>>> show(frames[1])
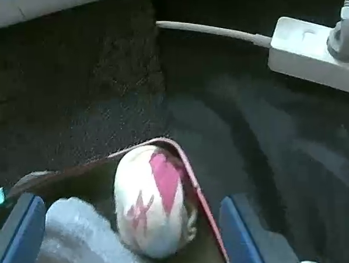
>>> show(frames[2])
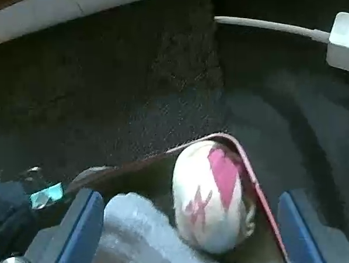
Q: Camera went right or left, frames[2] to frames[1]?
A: right
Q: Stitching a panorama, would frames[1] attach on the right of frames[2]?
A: yes
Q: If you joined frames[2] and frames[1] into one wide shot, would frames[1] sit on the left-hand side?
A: no
